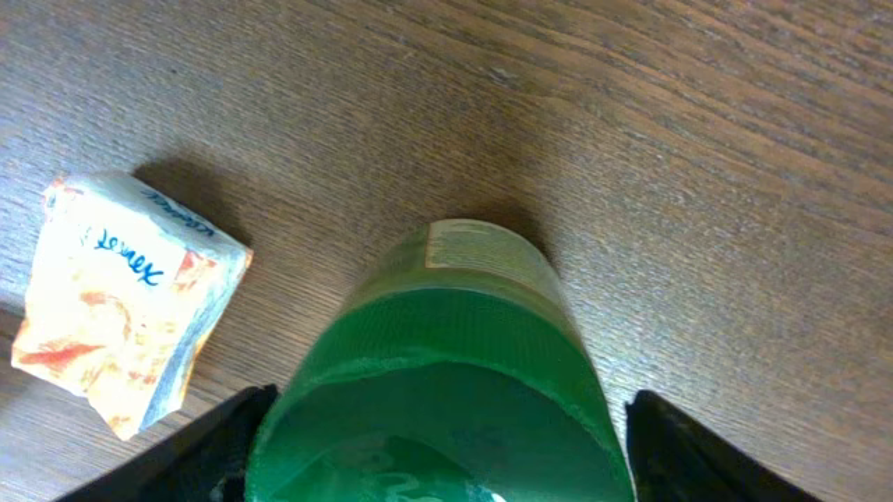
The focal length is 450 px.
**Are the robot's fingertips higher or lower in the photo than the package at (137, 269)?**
The robot's fingertips are lower in the photo.

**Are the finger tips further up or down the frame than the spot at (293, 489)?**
The finger tips are further up in the frame.

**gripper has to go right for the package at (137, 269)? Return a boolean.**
false

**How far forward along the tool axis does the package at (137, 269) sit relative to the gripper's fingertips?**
I'd say 4.5 cm.

